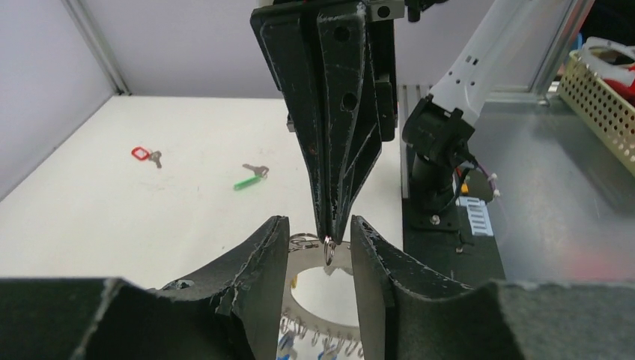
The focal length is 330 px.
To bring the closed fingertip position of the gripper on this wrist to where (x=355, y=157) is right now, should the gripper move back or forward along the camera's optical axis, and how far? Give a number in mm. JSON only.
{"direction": "forward", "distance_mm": 47}

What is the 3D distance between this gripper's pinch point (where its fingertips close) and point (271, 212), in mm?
375

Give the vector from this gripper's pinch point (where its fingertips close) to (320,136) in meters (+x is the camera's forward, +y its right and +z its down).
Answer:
(0.030, 0.001, -0.044)

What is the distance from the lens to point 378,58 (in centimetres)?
18.9

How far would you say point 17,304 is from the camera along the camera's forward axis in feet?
0.107

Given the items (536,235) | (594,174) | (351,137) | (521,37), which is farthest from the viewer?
(594,174)

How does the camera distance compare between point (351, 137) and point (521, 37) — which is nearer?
point (351, 137)

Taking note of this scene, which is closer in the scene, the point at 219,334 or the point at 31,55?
the point at 219,334

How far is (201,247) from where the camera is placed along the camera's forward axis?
47.8cm

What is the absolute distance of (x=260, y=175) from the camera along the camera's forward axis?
0.573 meters

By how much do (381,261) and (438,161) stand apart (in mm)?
378

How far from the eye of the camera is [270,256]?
100mm

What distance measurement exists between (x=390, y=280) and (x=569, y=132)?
701mm

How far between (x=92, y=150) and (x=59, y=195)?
0.402 feet

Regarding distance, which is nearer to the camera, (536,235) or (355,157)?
(355,157)

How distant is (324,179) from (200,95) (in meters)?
0.774

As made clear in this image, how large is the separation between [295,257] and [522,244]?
390 mm

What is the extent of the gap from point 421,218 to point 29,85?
779mm

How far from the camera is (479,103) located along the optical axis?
1.370 feet

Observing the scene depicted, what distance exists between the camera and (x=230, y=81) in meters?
0.809

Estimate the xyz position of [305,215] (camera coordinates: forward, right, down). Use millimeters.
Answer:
(508, -26, 51)

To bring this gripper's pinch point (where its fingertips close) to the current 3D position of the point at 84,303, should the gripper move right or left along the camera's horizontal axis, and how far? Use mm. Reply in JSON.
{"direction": "left", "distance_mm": 23}

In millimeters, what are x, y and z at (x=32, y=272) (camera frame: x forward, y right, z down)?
(468, -422, 131)

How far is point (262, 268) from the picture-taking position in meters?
0.088

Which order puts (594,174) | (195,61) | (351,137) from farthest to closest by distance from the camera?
(195,61) → (594,174) → (351,137)

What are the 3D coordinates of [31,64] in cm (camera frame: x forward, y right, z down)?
(63.6, -57.4, -23.5)

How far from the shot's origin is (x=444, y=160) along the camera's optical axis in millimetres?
444
